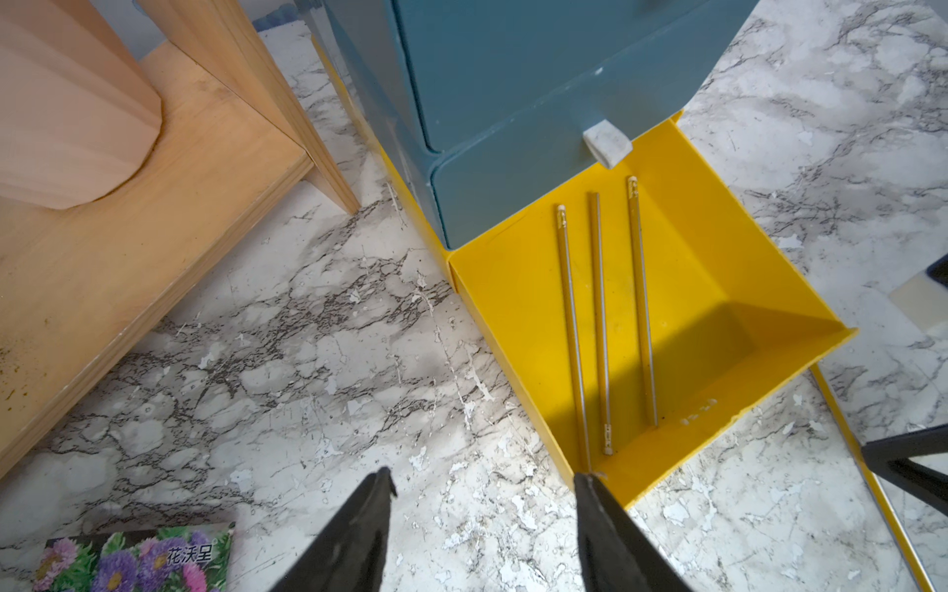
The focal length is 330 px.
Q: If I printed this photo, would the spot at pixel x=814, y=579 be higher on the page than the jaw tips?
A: No.
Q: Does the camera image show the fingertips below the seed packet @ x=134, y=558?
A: No.
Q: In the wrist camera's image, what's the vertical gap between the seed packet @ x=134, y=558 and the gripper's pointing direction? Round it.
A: Moving 5 inches down aligns it.
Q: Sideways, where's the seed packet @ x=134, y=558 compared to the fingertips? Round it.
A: Close to 8 inches left.
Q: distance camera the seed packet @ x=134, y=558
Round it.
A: Approximately 8 inches.
